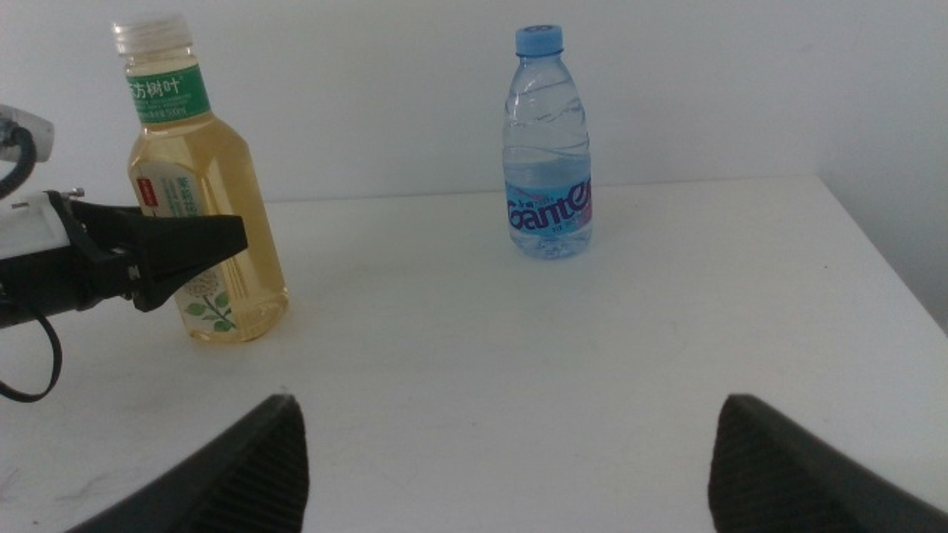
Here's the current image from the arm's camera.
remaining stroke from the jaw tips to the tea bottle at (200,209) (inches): 11.2
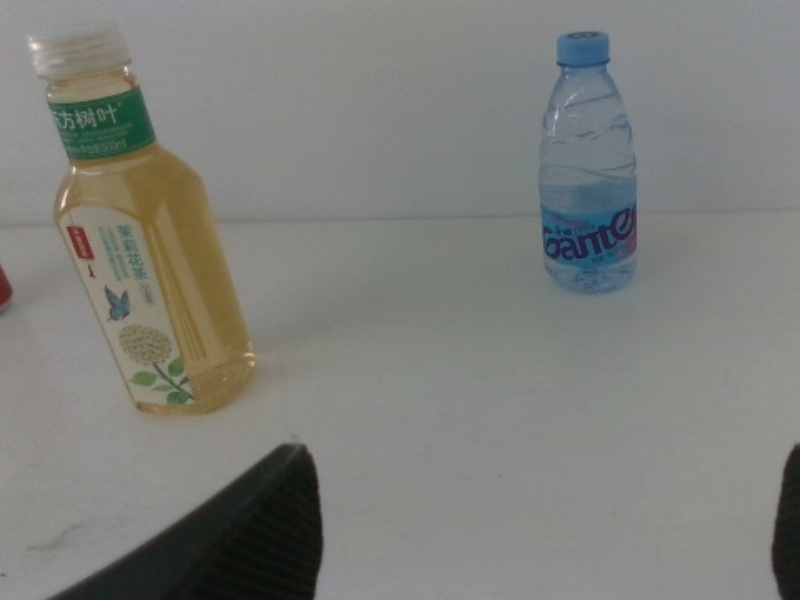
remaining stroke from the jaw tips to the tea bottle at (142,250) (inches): 10.0
